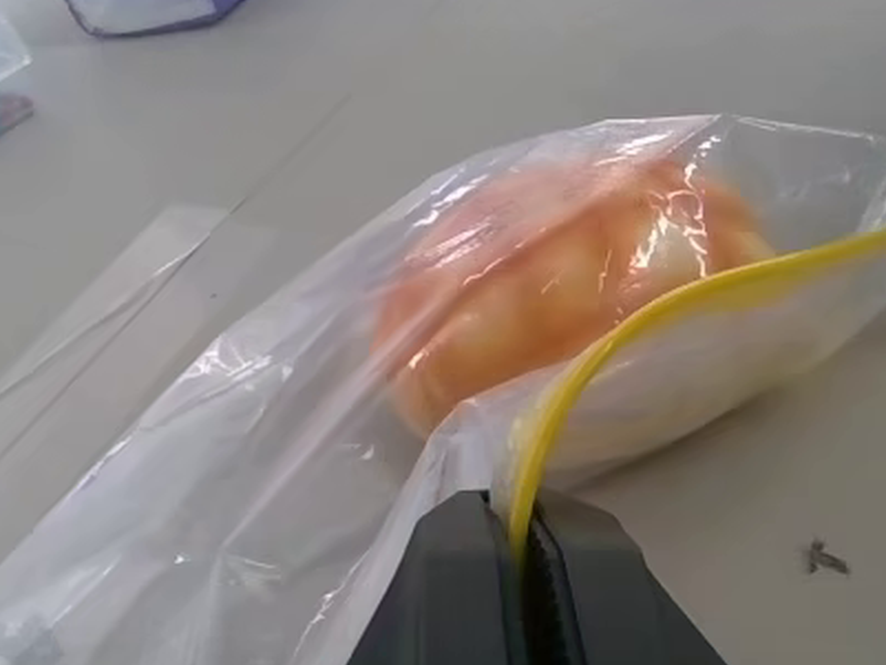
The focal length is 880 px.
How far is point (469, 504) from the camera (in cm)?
8.8
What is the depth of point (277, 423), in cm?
21.3
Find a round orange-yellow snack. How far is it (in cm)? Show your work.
Location: (551, 250)
Endpoints: (375, 349), (708, 177)
Span in pixels = sqrt((708 - 375)^2 + (349 - 177)^2) = 375 px
Real span ≈ 8.4 cm
Distance = focal length * real span / span in pixels = 880 * 8.4 / 375 = 19.7 cm
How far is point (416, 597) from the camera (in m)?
0.071
